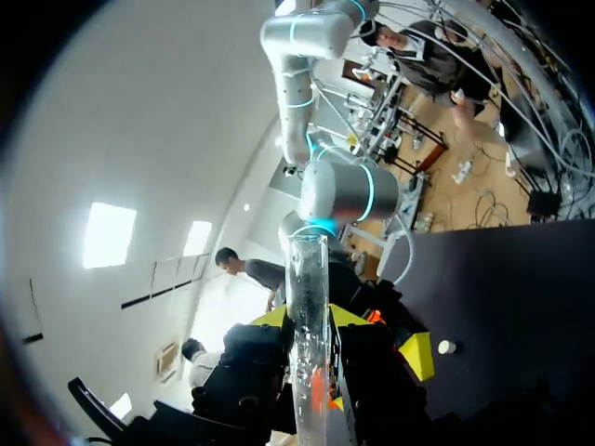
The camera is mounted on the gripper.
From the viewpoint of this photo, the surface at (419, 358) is 0.11 m away.
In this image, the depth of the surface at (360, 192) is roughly 0.29 m.
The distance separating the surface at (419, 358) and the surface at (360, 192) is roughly 0.24 m.
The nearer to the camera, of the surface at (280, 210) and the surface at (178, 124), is the surface at (178, 124).
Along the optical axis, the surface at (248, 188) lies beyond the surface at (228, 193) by 0.61 m.
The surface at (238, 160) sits 3.22 m from the camera.
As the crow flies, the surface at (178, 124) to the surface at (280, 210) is 3.90 m.
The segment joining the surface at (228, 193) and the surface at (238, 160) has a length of 0.65 m.
